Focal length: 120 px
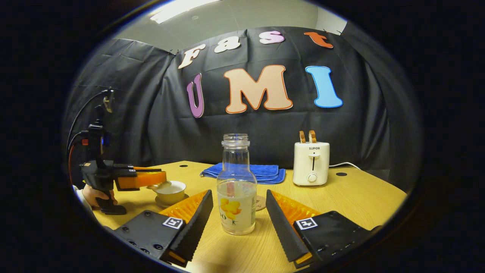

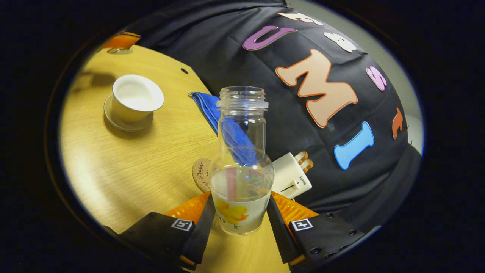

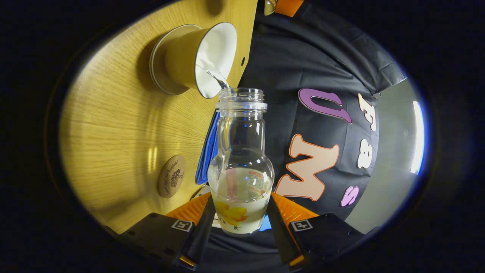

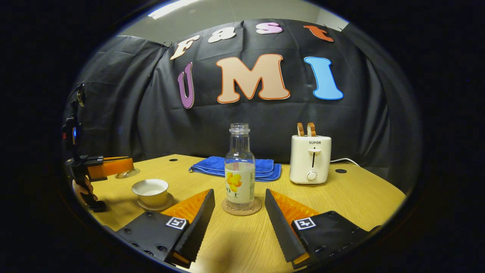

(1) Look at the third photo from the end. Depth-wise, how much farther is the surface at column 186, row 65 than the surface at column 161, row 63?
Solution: Close to 10.5 in.
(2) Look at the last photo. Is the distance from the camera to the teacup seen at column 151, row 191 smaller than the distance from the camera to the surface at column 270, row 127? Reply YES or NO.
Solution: YES
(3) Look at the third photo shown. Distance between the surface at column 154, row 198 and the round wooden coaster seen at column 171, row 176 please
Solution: Best guess: 2.3 in.
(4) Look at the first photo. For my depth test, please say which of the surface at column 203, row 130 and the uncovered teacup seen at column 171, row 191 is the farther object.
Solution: Farther: the surface at column 203, row 130
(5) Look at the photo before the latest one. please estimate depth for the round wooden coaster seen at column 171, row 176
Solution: I'd estimate 7.0 in.
